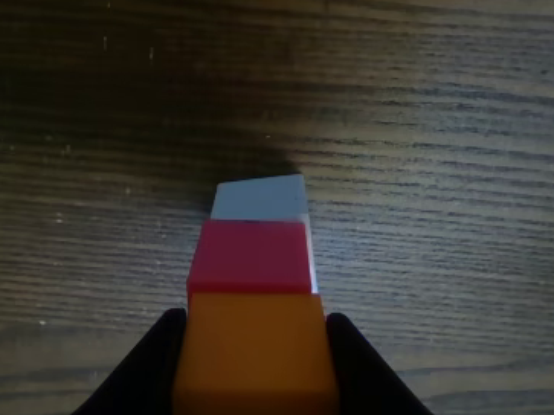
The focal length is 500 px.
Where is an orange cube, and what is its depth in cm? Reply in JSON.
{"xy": [254, 379], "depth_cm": 7.5}
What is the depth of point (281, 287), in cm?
9.7
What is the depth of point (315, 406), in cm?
7.4
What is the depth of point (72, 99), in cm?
14.2
